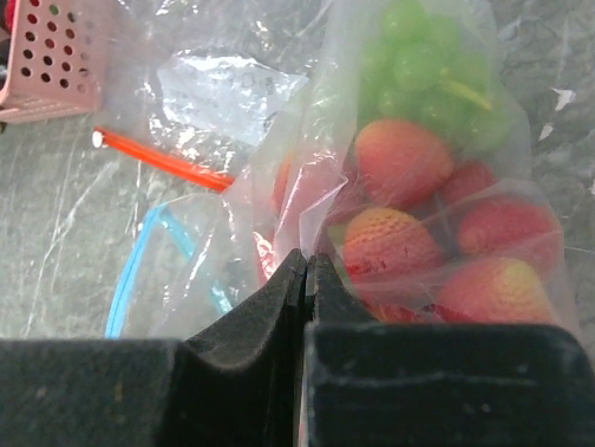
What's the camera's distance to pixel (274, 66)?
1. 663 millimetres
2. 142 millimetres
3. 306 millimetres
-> 3.
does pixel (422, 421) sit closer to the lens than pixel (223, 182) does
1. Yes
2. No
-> 1.
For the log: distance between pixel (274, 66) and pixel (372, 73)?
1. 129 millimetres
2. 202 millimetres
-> 1.
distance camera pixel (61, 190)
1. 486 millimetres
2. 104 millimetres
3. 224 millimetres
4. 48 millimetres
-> 1.
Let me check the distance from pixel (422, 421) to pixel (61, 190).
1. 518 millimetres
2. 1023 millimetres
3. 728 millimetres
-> 1.
